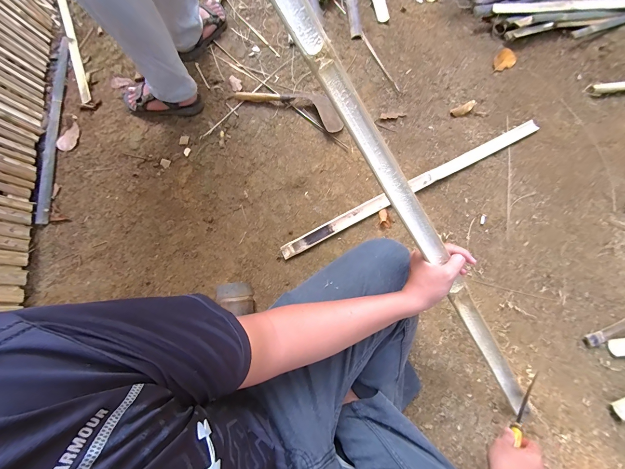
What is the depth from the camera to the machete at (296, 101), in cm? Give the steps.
Edge pixels: (235, 92), (341, 130)
True span across the view ~ 38.3 cm
Span in pixels = sqrt((341 - 235)**2 + (130 - 92)**2) = 113 px
Focal length ~ 270 px
Depth = focal length * true span / span in pixels = 270 * 38.3 / 113 = 91.5 cm
